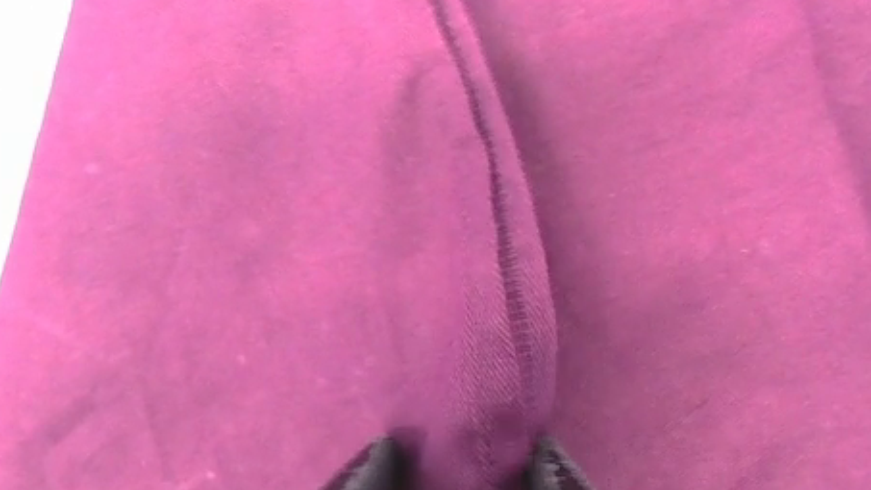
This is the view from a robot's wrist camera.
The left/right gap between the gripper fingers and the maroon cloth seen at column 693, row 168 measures 4.5 centimeters to the right.
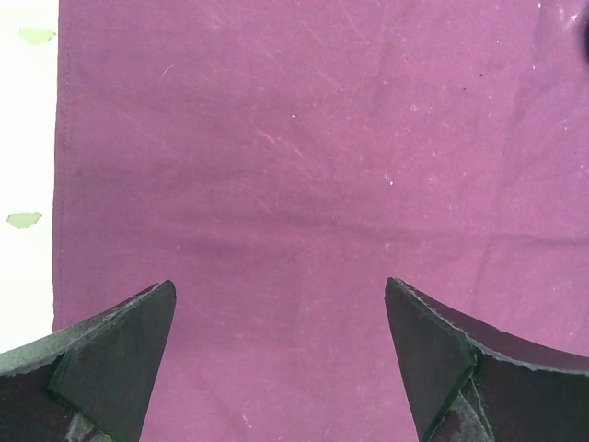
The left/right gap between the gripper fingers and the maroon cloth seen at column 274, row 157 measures 0.8 centimeters to the left.
